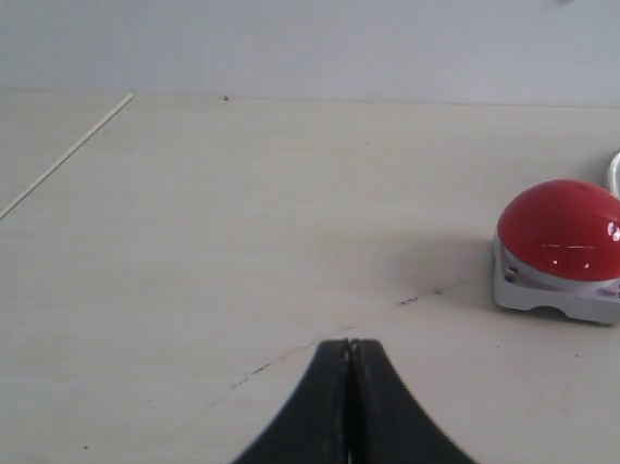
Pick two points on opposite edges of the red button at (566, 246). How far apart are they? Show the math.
Actual size ≈ 8.6 cm
Endpoints: (556, 309), (578, 180)
Size in pixels = √((578 - 556)² + (309 - 180)²) = 131 px
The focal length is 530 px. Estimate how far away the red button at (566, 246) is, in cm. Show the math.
Depth = focal length · actual size / size in pixels = 530 · 8.6 / 131 = 34.8 cm
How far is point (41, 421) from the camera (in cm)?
30.8
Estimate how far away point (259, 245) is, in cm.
43.8
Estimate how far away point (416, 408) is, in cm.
8.8
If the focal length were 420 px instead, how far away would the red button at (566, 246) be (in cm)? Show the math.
Depth = focal length · actual size / size in pixels = 420 · 8.6 / 131 = 27.6 cm
